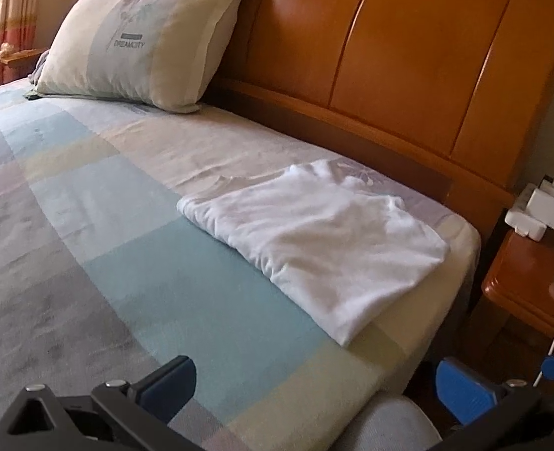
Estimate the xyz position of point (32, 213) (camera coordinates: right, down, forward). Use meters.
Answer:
(-0.324, -0.026, 0.412)

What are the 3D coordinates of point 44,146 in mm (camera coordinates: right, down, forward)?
(-436, -159, 584)

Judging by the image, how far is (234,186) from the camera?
0.502m

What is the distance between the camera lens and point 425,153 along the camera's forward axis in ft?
1.918

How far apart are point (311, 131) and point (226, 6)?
0.361m

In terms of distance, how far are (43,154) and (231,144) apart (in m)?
0.348

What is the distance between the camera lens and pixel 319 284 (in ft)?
1.154

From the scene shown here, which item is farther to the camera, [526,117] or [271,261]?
[526,117]

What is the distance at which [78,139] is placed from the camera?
0.618 meters

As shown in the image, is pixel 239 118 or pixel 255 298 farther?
pixel 239 118

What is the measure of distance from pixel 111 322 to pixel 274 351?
14.9 cm

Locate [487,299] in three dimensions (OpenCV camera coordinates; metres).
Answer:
(0.271, 0.091, 0.417)

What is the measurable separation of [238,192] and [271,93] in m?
0.379

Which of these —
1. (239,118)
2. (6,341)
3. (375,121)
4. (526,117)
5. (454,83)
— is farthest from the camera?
(239,118)

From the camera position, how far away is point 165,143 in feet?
2.067

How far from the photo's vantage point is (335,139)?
70.5cm

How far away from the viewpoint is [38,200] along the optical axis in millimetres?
436

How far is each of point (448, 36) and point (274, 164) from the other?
1.208 feet

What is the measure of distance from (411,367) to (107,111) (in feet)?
2.583

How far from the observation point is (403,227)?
43.7 centimetres

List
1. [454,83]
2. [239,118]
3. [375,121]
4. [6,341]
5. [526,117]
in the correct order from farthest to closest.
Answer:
[239,118] → [375,121] → [454,83] → [526,117] → [6,341]

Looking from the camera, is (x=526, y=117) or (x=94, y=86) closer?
(x=526, y=117)

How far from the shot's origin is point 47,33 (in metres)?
1.821
